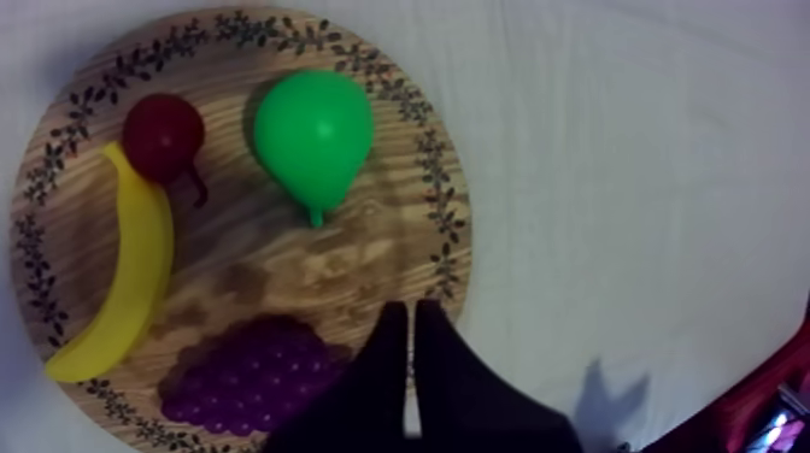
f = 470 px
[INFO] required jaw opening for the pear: 6.8 cm
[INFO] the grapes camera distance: 26.6 cm
